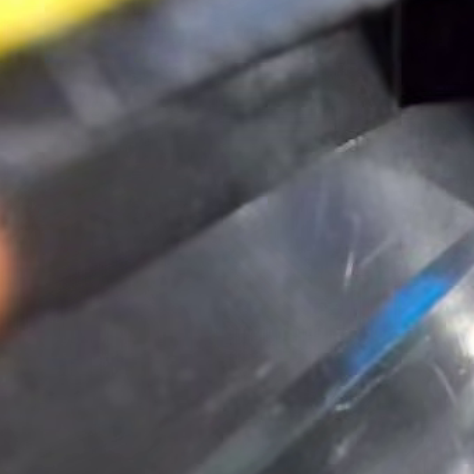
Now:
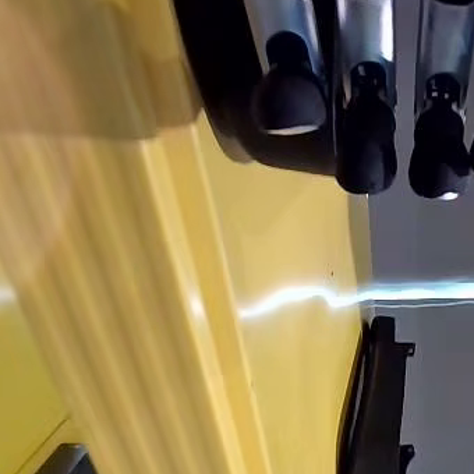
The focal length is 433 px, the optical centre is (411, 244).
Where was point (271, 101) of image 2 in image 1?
moved
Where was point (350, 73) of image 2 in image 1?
moved
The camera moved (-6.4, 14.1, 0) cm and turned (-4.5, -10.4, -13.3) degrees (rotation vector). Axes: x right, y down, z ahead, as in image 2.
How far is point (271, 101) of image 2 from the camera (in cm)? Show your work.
In image 1: it moved, so can't triangulate
Estimated depth ≈ 9.3 cm
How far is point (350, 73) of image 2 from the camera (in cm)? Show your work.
In image 1: it moved, so can't triangulate
Estimated depth ≈ 10.9 cm
